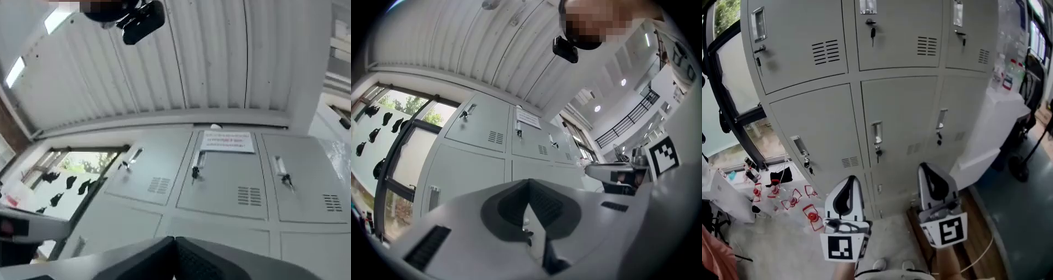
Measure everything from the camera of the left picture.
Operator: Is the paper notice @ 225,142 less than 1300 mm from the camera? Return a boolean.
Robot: True
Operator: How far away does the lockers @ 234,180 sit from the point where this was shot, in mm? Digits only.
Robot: 401
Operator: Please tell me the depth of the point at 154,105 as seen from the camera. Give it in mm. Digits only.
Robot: 1892
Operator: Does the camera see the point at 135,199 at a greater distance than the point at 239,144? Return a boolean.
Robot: False
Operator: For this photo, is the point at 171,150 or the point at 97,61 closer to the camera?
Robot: point at 171,150
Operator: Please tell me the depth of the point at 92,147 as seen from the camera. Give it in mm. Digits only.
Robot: 2309
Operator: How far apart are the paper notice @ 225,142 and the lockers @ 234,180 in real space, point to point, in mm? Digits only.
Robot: 207
